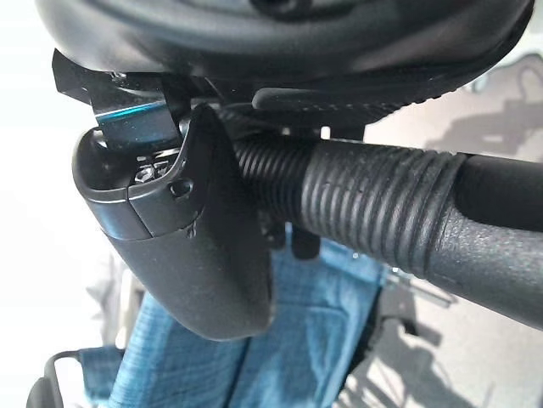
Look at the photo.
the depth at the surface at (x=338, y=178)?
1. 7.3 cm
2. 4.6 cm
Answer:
1
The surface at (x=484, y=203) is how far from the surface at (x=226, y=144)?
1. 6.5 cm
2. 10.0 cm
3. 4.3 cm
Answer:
1
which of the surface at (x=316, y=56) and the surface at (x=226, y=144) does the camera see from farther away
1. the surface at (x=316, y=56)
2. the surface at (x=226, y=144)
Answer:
2
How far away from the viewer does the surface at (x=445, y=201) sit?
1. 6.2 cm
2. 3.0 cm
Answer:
1
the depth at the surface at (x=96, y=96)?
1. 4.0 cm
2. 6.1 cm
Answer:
2
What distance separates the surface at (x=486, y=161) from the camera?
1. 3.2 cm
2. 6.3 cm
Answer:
2
